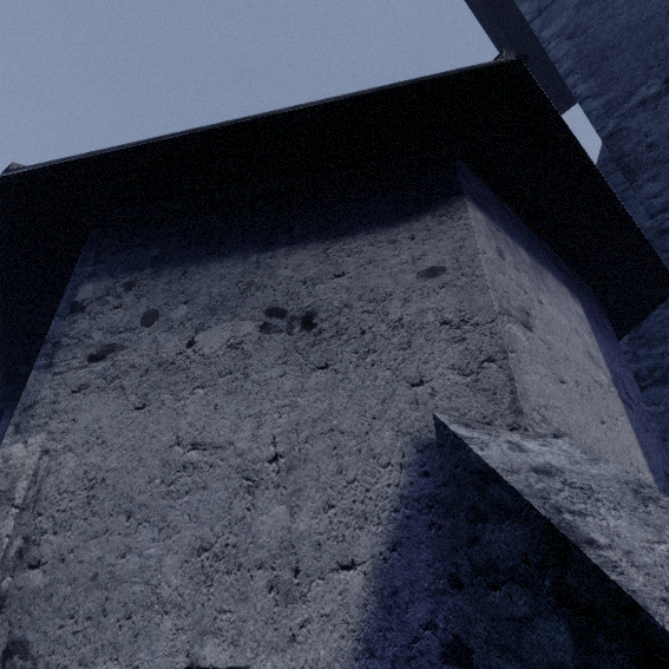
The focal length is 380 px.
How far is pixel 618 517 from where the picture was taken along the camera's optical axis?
1.35 m

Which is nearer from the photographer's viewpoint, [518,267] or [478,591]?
[478,591]

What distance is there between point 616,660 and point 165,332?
279 centimetres

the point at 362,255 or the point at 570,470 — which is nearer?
the point at 570,470

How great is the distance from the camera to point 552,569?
4.02 feet

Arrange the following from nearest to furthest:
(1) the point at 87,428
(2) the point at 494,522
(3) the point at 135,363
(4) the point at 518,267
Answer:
(2) the point at 494,522 < (1) the point at 87,428 < (3) the point at 135,363 < (4) the point at 518,267

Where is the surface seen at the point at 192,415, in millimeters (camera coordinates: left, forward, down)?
(894, 2333, 512)

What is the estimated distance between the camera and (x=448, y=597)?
64.2 inches

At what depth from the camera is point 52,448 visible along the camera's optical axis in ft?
7.87

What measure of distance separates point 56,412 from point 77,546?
96 cm

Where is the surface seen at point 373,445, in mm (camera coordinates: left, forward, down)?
(-209, 2035, 602)

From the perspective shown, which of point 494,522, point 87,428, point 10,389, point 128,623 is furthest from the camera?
point 10,389

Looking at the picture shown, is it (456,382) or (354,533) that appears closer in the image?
(354,533)

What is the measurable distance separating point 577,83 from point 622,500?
5.76m

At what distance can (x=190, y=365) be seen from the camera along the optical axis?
254 cm

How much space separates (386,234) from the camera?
9.23 ft

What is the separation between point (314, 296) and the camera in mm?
2639

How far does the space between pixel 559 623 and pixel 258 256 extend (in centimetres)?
267

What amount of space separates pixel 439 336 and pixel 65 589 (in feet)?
8.23

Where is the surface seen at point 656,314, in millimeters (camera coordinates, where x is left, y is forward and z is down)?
(-4763, 5761, -293)

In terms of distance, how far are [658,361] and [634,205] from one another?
9.01 feet

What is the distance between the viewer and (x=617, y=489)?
154 centimetres

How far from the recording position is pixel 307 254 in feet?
9.39
